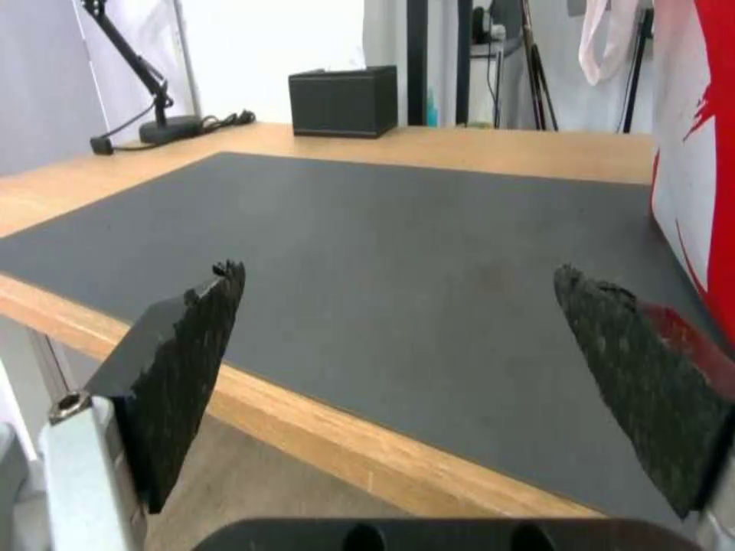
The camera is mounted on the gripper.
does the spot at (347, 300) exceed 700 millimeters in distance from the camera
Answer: No.
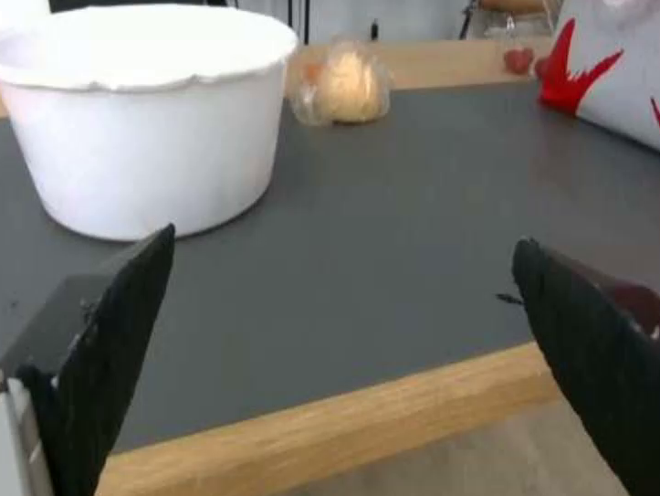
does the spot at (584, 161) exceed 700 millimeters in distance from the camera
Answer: No.
